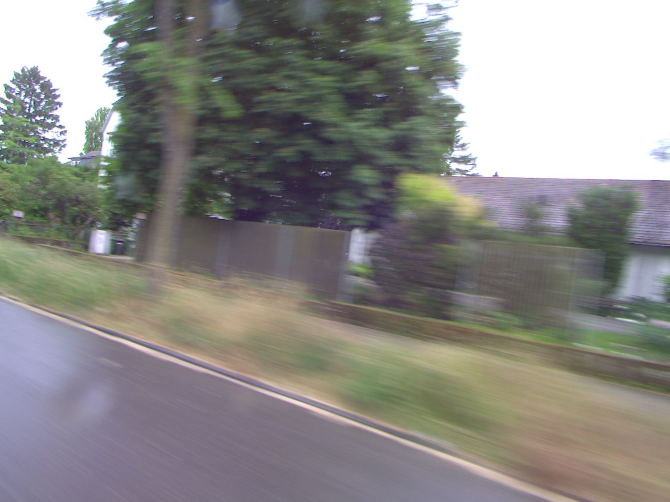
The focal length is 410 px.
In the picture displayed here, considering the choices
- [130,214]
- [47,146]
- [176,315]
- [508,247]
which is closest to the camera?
[176,315]

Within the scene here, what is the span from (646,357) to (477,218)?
424 cm

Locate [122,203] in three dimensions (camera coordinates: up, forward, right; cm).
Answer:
(160, 1418, -734)

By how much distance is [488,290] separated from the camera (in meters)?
9.74

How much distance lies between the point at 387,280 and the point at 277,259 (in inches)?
121

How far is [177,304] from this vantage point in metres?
6.83

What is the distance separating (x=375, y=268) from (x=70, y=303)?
5.92 m

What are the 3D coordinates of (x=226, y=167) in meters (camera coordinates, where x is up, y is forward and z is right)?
(2.00, 10.27, -2.70)

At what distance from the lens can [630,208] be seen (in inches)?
675

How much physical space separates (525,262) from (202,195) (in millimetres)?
14310

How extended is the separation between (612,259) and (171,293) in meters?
16.9

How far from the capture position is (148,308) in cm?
685

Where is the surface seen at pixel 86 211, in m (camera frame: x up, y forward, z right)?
(2.14, 22.68, -13.83)

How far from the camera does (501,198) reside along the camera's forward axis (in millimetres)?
24515

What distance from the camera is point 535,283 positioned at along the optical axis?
8491 mm

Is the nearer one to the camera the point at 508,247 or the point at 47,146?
the point at 508,247

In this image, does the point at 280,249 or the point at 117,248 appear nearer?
the point at 280,249

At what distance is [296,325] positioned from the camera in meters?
5.76

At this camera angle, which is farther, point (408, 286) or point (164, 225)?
point (408, 286)

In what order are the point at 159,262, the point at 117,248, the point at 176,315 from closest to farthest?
1. the point at 176,315
2. the point at 159,262
3. the point at 117,248

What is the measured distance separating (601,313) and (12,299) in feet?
62.5

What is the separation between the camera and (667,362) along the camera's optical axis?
6647 mm

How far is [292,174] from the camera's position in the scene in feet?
35.0
